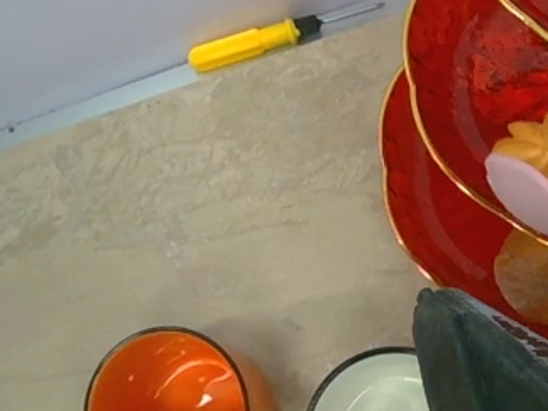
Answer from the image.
Operator: Distance from the point at (190, 246) to the point at (347, 83), in centimetres? Answer in JSON.
Robot: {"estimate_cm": 15.4}
Operator: What distance is there between the point at (107, 136) and the point at (212, 185), in centimetres? Answer in JSON.
Robot: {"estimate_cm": 9.2}
Operator: I'm checking: the point at (283, 276) further than 19 centimetres from the camera? Answer in JSON.
Robot: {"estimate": true}
Operator: Say the depth of the point at (212, 185). Use centimetres. Answer in JSON.
Robot: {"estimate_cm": 49.6}
Operator: Hey, which is nearer the camera, the point at (445, 19) or the point at (347, 83)? Answer in JSON.
Robot: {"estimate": "point at (445, 19)"}
